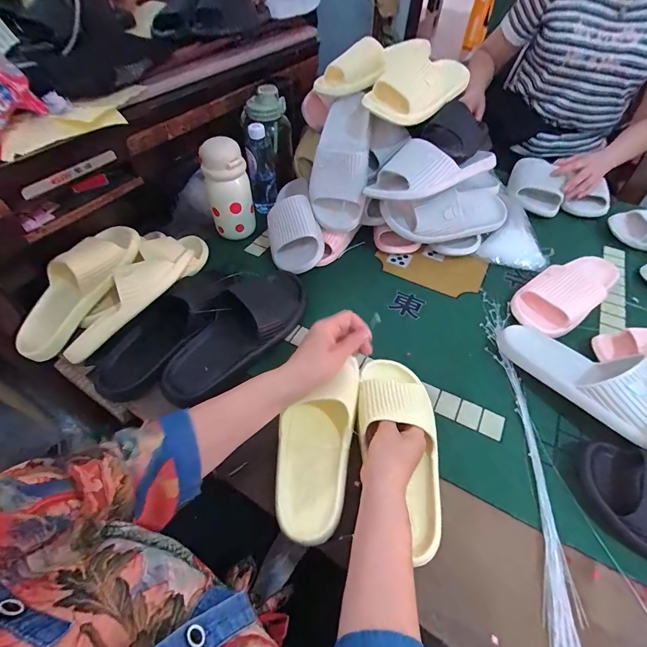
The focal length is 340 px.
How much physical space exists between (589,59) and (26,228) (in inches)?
49.47

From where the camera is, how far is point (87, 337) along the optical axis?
1.721ft

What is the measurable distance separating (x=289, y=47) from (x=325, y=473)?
971 mm

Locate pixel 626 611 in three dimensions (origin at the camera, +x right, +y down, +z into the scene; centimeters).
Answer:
(30.8, 29.2, 34.6)

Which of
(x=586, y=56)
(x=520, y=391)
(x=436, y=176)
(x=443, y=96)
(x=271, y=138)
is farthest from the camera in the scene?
(x=586, y=56)

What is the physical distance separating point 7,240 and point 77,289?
4.15 inches

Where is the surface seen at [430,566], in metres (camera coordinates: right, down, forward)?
(0.114, 0.258, 0.361)

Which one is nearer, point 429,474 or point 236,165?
point 429,474

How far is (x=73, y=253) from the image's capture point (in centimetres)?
55.2

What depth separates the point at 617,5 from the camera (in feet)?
2.672

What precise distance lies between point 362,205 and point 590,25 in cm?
79.8

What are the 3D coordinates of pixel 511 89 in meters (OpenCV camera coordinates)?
(0.572, -0.709, 1.037)

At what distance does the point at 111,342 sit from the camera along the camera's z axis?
52.2cm

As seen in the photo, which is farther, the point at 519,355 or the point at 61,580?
the point at 519,355

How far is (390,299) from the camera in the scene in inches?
24.78

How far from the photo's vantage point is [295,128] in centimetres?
93.3

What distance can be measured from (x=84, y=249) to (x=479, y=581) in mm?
710

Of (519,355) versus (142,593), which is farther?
(519,355)

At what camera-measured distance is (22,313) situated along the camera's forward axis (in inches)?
21.41

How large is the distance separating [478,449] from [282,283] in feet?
1.290

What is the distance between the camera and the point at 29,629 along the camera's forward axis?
0.186 m

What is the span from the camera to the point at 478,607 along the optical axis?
1.134ft

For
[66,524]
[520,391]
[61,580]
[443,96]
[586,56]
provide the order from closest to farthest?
[61,580] < [66,524] < [520,391] < [443,96] < [586,56]
